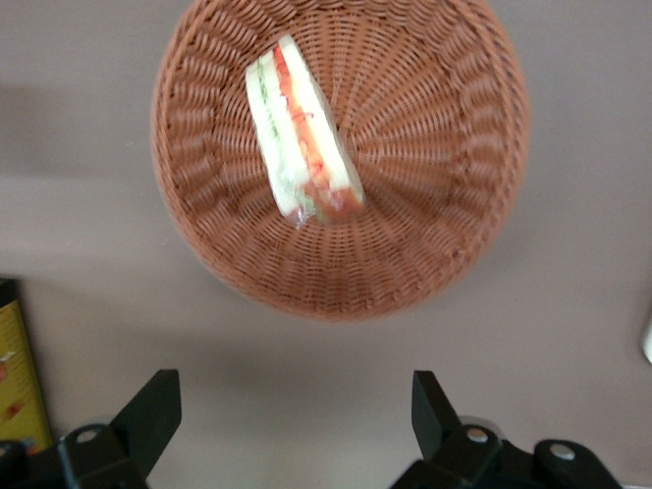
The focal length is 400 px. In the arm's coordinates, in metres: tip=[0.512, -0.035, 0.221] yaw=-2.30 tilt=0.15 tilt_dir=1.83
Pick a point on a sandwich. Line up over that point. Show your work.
Sandwich: at (303, 138)
Going straight down, the gripper lands at: (333, 238)
Offset right in the picture ≈ -0.013 m
Offset up in the picture ≈ 0.093 m
Picture right, in the arm's axes = (cos(yaw), sin(yaw)) = (cos(-2.30), sin(-2.30)) = (-0.666, -0.746)
Picture up, in the arm's axes = (-sin(yaw), cos(yaw)) = (0.746, -0.666)
Move = offset right × picture right + offset up × picture up = -0.013 × (-0.666, -0.746) + 0.093 × (0.746, -0.666) = (0.078, -0.052) m
Target = tip + move = (0.512, -0.035) + (0.078, -0.052) = (0.590, -0.087) m
Distance to move = √(0.078² + (-0.052)²) = 0.094 m
Lined up already (within 0.02 m)? 0.094 ≥ 0.02, so no
